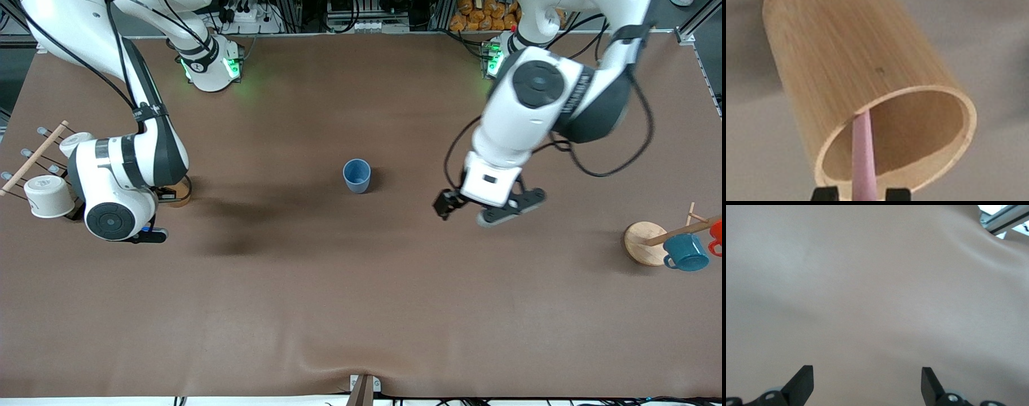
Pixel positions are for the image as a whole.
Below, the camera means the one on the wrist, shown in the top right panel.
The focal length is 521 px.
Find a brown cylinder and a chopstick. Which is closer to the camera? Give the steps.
Brown cylinder: at (864, 70), depth ≈ 22.9 cm
Chopstick: at (864, 190), depth ≈ 16.8 cm
Depths: 16.8 < 22.9
Closer: chopstick
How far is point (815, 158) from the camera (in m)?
0.226
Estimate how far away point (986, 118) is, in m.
0.479
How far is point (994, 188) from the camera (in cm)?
56.3
